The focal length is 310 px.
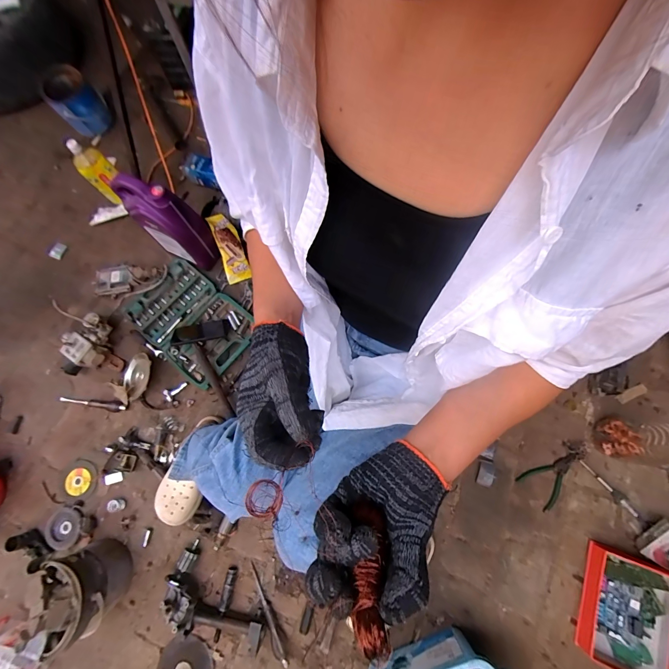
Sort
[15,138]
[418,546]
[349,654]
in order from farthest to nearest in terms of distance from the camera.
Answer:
[15,138]
[349,654]
[418,546]

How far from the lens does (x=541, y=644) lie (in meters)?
0.667

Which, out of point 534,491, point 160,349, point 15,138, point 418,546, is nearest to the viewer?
point 418,546

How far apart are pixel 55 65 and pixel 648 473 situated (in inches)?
89.18

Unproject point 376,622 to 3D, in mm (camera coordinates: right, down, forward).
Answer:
(27, 189, 206)

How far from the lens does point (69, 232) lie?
1.100 m

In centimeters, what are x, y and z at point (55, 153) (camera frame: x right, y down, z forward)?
(-102.5, -66.5, 115.7)

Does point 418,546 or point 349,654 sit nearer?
point 418,546

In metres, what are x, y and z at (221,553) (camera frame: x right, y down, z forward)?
(-0.269, 0.521, 0.747)

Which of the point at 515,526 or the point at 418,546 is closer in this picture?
the point at 418,546

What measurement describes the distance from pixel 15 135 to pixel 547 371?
5.423 feet

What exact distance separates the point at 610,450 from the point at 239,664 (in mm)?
962

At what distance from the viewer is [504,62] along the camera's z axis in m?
0.137

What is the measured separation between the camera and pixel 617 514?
0.733 meters

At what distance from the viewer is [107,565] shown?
2.265ft

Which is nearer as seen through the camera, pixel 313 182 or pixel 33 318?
pixel 313 182

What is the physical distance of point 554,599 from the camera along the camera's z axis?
26.94 inches

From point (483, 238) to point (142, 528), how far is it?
96.0 cm

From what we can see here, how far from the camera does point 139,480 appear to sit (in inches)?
31.50

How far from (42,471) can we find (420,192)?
1.097m

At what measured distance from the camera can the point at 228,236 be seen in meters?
0.955

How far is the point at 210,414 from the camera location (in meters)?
0.865

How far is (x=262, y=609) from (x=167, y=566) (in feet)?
0.806
